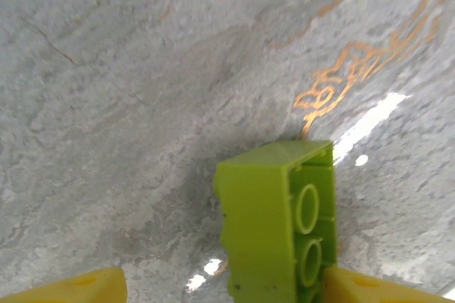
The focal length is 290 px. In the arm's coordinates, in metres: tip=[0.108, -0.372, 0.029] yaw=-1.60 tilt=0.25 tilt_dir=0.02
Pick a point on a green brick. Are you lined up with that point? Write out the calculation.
Green brick: at (275, 242)
Where the gripper would land: (223, 261)
Offset right in the picture ~ 0.013 m
Offset up in the picture ~ 0.020 m
Picture right, in the arm's axes = (cos(yaw), sin(yaw)) = (cos(-1.60), sin(-1.60)) = (-0.029, -1.000)
Picture up, in the arm's axes = (-sin(yaw), cos(yaw)) = (1.000, -0.029)
Move = offset right * picture right + offset up * picture up = 0.013 * (-0.029, -1.000) + 0.020 * (1.000, -0.029) = (0.020, -0.014) m
Goal = tip + move = (0.108, -0.372) + (0.020, -0.014) = (0.128, -0.386) m
Distance to move = sqrt(0.020**2 + (-0.014)**2) = 0.024 m
Lined up (within 0.02 m)? 0.024 >= 0.02, so no
